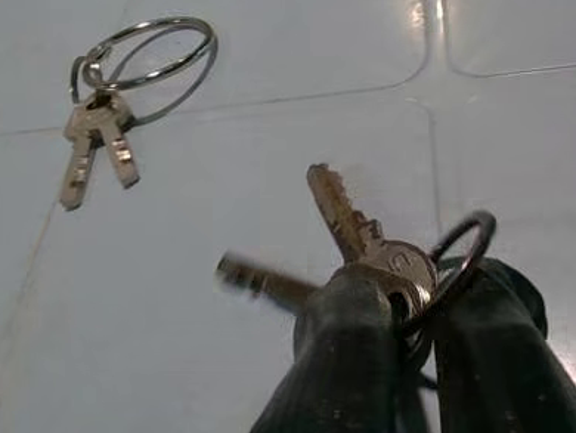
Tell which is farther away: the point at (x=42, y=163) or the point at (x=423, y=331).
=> The point at (x=42, y=163).
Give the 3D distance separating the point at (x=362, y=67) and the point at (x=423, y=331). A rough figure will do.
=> 75 mm.
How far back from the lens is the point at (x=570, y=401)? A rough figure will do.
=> 65 mm.
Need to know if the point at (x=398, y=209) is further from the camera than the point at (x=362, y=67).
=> No.
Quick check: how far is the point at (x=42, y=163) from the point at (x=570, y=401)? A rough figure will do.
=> 166 mm.
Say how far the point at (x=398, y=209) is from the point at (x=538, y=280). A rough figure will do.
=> 32 mm.
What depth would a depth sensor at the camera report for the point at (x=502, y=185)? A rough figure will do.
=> 114 mm.
